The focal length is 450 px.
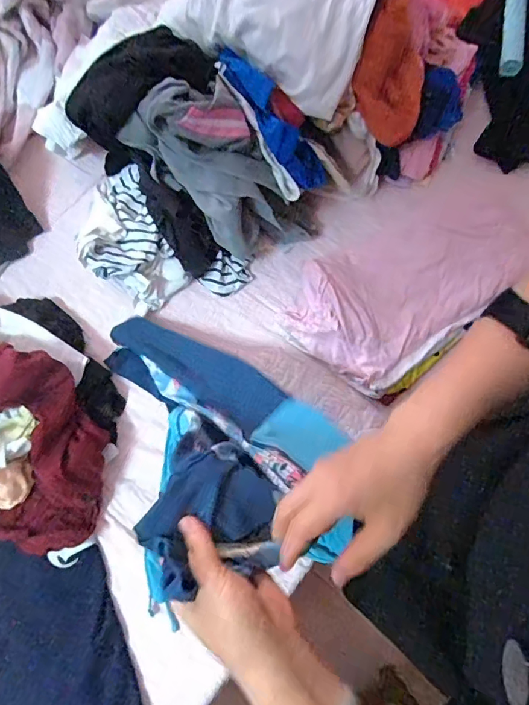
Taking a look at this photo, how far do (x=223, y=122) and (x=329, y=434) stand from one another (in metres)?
0.440

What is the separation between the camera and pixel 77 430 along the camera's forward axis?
0.605 metres

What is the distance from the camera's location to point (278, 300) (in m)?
0.749

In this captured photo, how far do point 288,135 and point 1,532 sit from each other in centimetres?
66.7

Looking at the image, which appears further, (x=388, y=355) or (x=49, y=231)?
(x=49, y=231)

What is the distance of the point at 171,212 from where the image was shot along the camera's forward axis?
70.7 cm

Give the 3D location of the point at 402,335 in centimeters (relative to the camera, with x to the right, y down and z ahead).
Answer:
(20.7, -2.7, 68.5)

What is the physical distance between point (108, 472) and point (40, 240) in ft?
1.354

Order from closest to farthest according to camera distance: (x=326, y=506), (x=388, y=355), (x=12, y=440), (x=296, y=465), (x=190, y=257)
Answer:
1. (x=326, y=506)
2. (x=296, y=465)
3. (x=12, y=440)
4. (x=388, y=355)
5. (x=190, y=257)

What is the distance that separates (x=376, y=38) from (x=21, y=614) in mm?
915

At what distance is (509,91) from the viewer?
83.3cm

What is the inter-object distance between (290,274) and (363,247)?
0.127m

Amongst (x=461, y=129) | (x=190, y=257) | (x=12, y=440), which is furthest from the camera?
(x=461, y=129)

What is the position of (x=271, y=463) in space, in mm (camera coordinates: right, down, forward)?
(6, 103, 430)

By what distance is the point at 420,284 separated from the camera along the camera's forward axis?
72.8cm

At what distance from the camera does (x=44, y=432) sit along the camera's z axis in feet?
1.903

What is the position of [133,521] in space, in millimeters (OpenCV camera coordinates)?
(-181, 233, 635)

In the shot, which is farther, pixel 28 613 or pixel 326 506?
pixel 28 613

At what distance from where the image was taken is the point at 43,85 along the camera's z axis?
0.802 meters

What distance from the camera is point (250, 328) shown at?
0.729m

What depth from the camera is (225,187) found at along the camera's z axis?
64.7 centimetres

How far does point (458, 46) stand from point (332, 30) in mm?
316

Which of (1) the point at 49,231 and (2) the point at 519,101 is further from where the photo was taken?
(2) the point at 519,101
